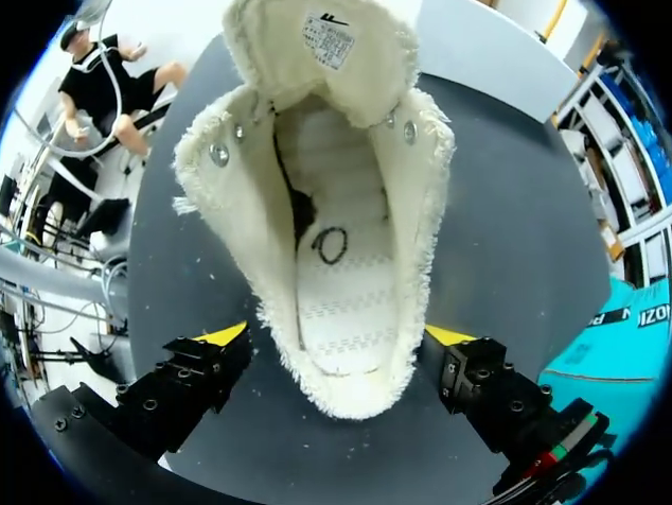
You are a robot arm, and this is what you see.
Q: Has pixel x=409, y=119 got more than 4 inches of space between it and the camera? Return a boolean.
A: False
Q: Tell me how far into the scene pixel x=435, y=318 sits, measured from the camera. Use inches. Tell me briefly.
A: It's about 5.6 inches away.
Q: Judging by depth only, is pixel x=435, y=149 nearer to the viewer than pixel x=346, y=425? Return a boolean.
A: True
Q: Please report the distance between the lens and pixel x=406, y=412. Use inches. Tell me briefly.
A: That's 5.0 inches.
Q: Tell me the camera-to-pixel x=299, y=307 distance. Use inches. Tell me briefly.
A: Depth: 5.2 inches.
